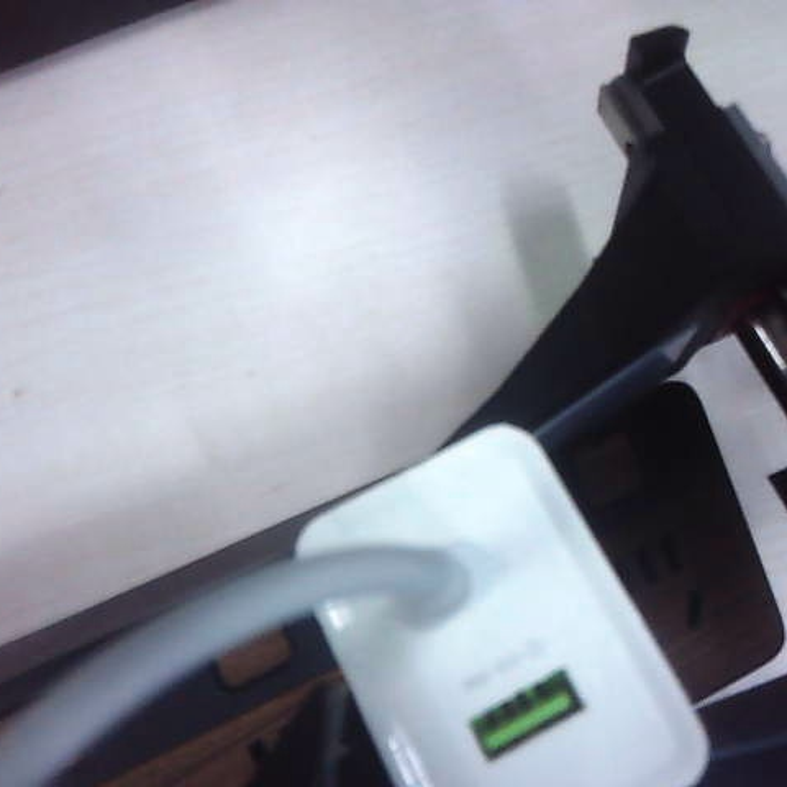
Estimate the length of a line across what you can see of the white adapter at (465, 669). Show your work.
Physical span ≈ 3.1 cm
Opposite edges: (367, 721), (622, 588)
Span in the image = √((622 - 367)² + (721 - 588)²) = 288 px
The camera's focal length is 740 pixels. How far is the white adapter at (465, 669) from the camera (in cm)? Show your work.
Depth = focal length × physical span / span in the image = 740 × 3.1 / 288 = 8.0 cm
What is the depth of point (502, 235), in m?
0.187
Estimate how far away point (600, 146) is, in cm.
19.2
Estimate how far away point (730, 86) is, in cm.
19.9
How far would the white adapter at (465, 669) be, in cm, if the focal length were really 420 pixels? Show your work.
Depth = focal length × physical span / span in the image = 420 × 3.1 / 288 = 4.5 cm
